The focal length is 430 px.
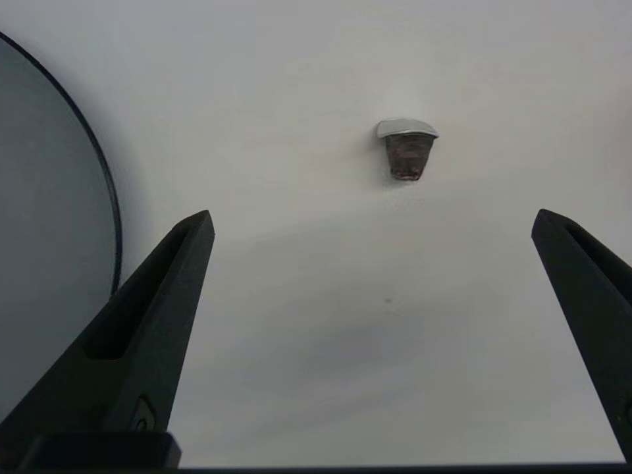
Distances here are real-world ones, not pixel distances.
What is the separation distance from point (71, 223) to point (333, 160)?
135 millimetres

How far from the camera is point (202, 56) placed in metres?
0.23

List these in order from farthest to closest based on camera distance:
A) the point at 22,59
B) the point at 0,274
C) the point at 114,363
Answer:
1. the point at 0,274
2. the point at 22,59
3. the point at 114,363

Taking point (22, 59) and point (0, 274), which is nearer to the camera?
point (22, 59)

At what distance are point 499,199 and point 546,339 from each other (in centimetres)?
8.7

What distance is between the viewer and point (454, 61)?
226mm

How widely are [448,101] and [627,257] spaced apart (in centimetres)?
14.1

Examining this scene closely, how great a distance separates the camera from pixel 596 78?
0.23m

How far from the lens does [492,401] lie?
0.24 metres

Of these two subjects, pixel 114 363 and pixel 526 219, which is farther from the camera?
pixel 526 219

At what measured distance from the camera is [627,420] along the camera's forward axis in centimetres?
7.6

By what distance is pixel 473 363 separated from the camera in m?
0.24

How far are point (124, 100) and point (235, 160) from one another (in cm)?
6.3

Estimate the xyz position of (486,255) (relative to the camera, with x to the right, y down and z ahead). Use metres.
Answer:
(0.097, 0.011, 0.234)

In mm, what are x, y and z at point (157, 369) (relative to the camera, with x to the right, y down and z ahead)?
(-30, 25, 82)

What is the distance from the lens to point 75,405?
0.217 feet

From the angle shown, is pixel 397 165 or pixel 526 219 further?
pixel 526 219

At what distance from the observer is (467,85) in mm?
227

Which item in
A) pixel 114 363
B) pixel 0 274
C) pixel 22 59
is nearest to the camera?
pixel 114 363

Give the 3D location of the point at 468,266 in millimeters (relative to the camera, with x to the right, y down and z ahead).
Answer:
(86, 17, 234)

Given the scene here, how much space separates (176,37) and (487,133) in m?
0.17

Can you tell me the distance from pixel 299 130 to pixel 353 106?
3.2 centimetres

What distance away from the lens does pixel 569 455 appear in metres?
0.24
